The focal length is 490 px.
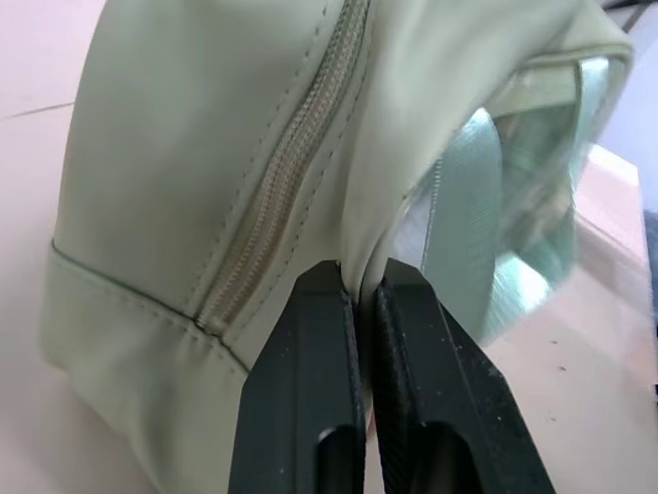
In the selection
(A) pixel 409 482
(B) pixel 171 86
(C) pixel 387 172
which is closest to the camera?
(A) pixel 409 482

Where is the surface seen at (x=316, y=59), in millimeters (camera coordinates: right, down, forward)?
(-3, -38, 100)

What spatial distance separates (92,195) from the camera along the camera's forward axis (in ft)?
0.385

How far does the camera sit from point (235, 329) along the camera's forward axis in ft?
0.369

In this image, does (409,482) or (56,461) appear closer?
(409,482)

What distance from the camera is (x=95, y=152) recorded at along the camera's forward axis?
0.377 ft

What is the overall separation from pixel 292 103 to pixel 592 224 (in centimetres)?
41.5

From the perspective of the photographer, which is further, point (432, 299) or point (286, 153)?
point (286, 153)

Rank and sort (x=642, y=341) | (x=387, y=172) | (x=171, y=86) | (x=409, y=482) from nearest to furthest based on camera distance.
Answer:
(x=409, y=482) → (x=387, y=172) → (x=171, y=86) → (x=642, y=341)

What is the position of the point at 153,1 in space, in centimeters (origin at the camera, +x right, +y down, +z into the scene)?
(-4.0, -5.6, 10.9)

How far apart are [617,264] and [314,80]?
38.6 centimetres

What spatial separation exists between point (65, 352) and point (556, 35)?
15.4 cm

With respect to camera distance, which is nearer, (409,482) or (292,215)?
(409,482)

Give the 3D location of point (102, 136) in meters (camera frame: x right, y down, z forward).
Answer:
(-0.054, -0.026, 0.114)

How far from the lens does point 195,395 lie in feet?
0.395

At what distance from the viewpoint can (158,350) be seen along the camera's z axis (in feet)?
0.404

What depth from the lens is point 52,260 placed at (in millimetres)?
129

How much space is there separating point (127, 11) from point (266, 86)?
0.132 ft

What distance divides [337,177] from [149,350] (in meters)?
0.068

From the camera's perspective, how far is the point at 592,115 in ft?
0.450

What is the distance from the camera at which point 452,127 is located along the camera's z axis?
8.7 centimetres

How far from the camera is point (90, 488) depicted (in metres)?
0.135

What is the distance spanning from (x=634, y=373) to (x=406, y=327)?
0.961 ft
